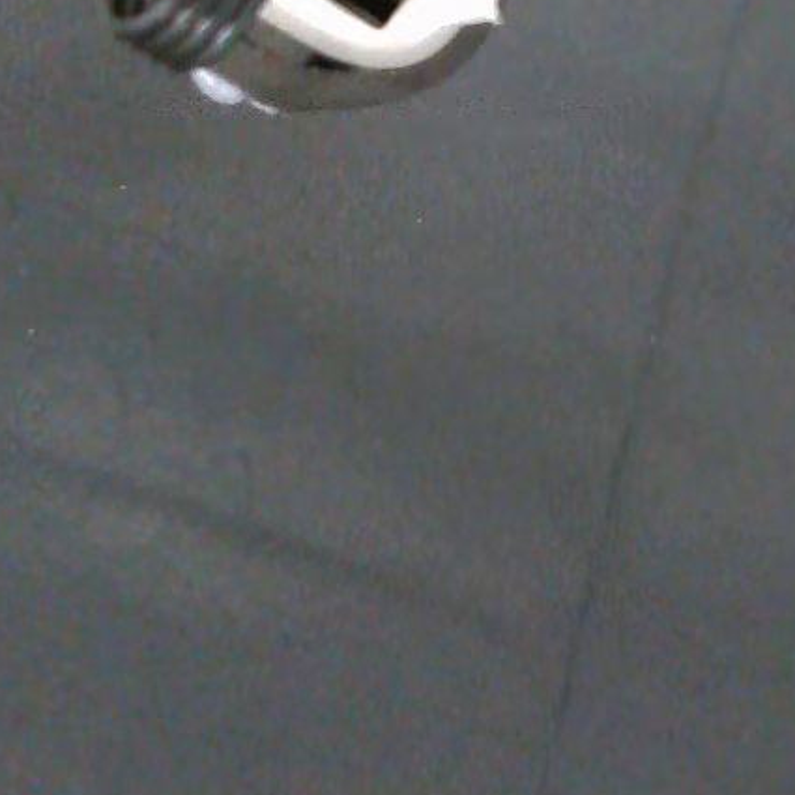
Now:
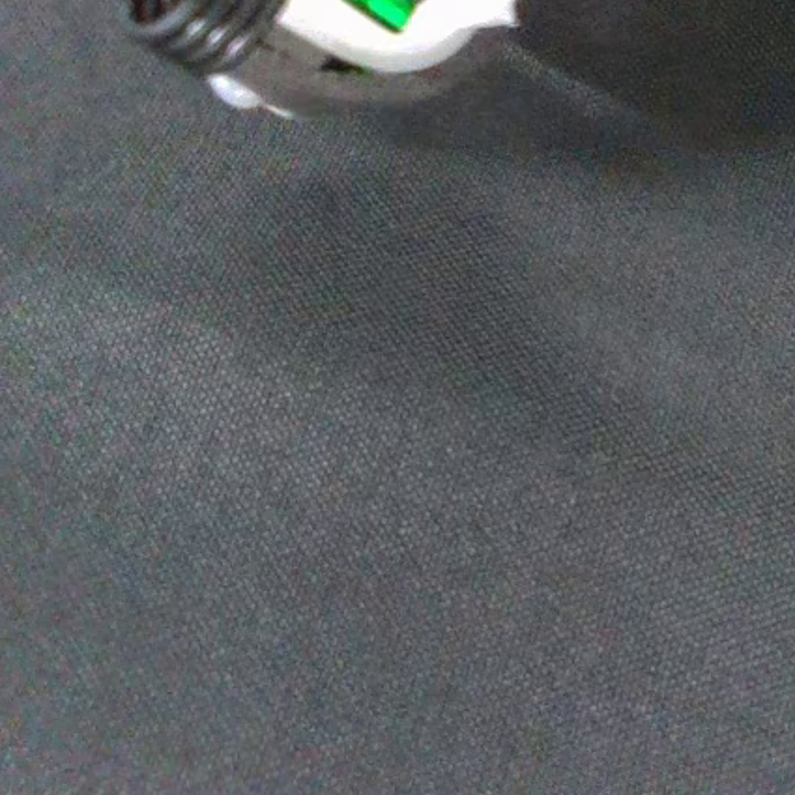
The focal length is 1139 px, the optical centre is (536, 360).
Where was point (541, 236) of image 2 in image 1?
[348, 474]
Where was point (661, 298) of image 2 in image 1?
[406, 505]
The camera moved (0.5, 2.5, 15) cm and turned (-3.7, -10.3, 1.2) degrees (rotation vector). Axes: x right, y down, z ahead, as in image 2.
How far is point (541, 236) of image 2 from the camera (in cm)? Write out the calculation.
Same point in image 1: (348, 474)
Lens distortion: small
With the camera's turn undone = (348, 474) rotated by (3.7, 10.3, -1.2) degrees = (556, 401)
Disparity in y = 401 − 236 = 165 px
Pixels from centre = 401 − 360 = 41 px
Depth = (focal length × move down − pixels from centre × move ahead) ÷ disparity = (1139 × 2.5 − 41 × 15) ÷ 165 = (2847.5 − 615) ÷ 165 = 2232.5 ÷ 165 = 13.5 cm
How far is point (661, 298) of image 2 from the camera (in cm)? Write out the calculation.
Same point in image 1: (406, 505)
Lens distortion: small
With the camera's turn undone = (406, 505) rotated by (3.7, 10.3, -1.2) degrees = (614, 431)
Disparity in y = 431 − 298 = 133 px
Pixels from centre = 431 − 360 = 71 px
Depth = (focal length × move down − pixels from centre × move ahead) ÷ disparity = (1139 × 2.5 − 71 × 15) ÷ 133 = (2847.5 − 1065) ÷ 133 = 1782.5 ÷ 133 = 13.4 cm
